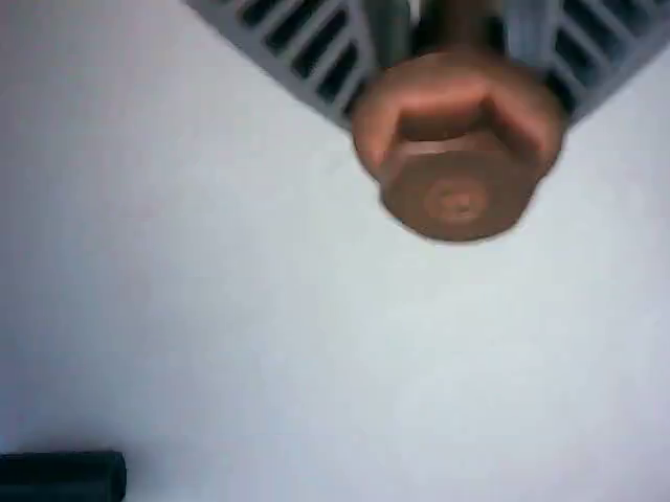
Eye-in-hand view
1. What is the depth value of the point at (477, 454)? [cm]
approximately 25.2 centimeters
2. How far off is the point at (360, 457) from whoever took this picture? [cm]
approximately 25.5 centimeters
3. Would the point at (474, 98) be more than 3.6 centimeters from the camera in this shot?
yes
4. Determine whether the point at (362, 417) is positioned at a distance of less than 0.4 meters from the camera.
yes
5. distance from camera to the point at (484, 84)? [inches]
approximately 2.6 inches
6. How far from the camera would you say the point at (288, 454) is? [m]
approximately 0.258 meters
